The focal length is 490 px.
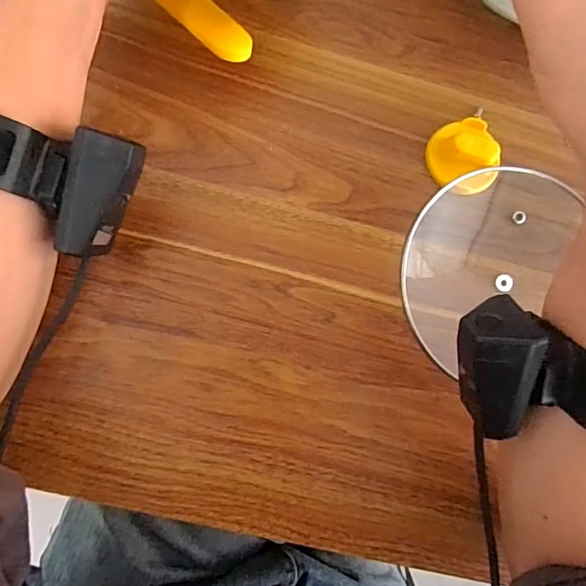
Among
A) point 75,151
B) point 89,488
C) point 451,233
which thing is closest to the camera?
point 75,151

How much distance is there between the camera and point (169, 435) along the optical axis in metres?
0.329

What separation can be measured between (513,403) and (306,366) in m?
0.146

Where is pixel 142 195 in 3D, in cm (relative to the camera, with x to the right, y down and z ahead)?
(-10.3, -6.7, 34.1)

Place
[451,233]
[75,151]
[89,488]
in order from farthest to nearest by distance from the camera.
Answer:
[451,233] → [89,488] → [75,151]

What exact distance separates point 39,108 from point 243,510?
268 millimetres

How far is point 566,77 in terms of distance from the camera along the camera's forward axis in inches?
6.20

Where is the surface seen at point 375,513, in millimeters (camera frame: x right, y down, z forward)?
(57, 151, 335)

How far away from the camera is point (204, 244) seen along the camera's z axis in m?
0.342

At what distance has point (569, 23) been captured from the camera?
15.1cm

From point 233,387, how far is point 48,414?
119 mm

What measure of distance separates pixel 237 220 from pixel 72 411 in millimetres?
166

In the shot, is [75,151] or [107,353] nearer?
[75,151]

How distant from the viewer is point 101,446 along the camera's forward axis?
12.83 inches

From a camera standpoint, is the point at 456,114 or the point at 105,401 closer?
the point at 105,401

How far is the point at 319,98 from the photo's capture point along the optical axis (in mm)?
358

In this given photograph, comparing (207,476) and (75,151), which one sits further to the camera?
(207,476)

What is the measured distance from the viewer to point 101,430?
32.6 cm

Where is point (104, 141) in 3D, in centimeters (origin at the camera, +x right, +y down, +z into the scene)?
(-9.9, -8.0, 26.4)

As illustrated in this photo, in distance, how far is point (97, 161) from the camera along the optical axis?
0.266 m

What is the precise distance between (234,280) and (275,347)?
0.177 ft

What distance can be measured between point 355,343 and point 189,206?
5.91 inches

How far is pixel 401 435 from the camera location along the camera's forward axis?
0.341 meters
